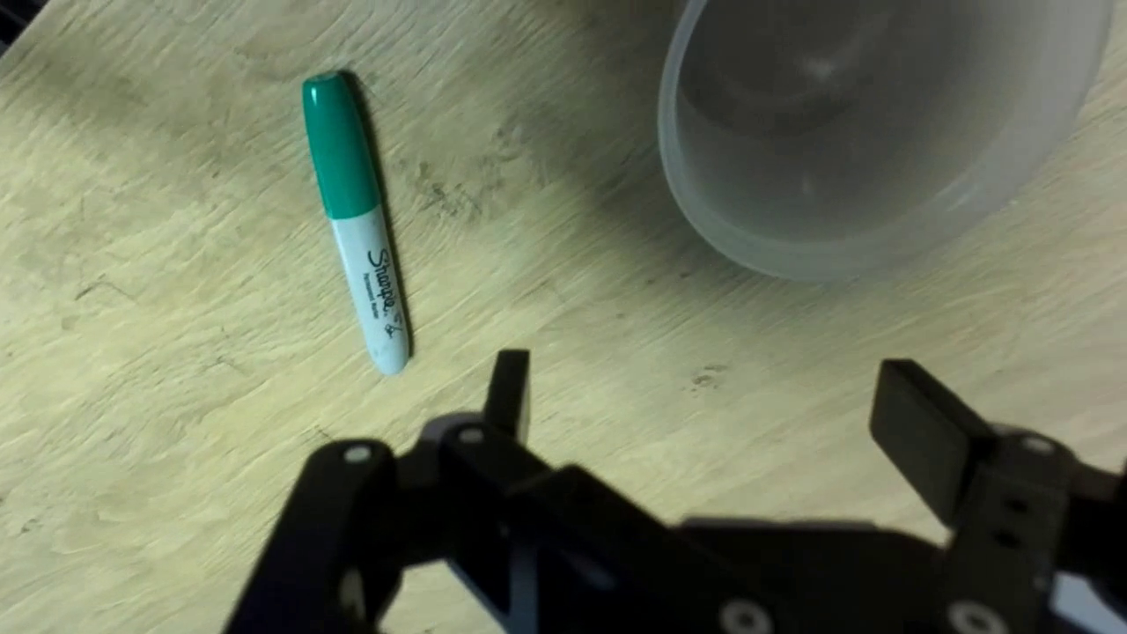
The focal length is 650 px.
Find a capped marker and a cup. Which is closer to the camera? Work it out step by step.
Capped marker: at (356, 224), depth ~ 25.7 cm
Cup: at (845, 177), depth ~ 22.8 cm
Depths: 22.8 < 25.7
Closer: cup
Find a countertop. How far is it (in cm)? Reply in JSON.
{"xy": [167, 475], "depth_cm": 36.0}
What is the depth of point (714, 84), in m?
0.246
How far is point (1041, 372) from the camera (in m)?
0.353
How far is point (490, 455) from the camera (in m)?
0.110
